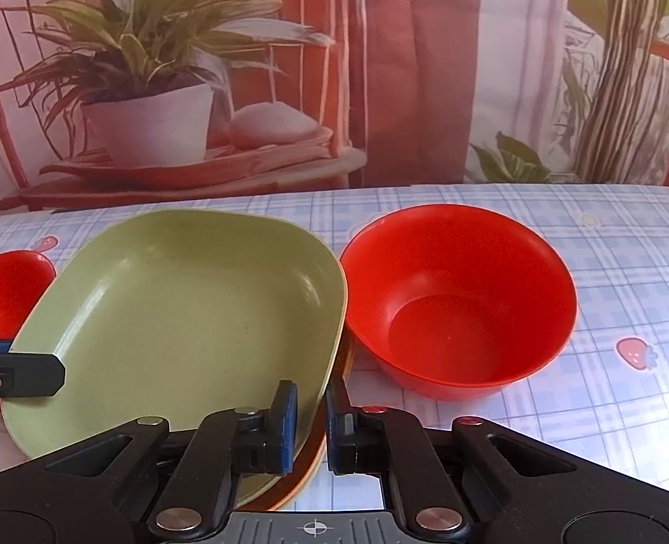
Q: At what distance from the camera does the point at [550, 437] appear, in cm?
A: 19.5 centimetres.
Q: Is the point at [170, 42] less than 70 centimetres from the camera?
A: Yes.
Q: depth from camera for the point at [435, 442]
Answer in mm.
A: 86 millimetres.
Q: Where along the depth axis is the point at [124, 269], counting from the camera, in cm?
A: 19.2 centimetres.
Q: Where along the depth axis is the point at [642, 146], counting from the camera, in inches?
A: 17.1 inches.
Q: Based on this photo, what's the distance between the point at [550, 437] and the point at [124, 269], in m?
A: 0.226 metres.
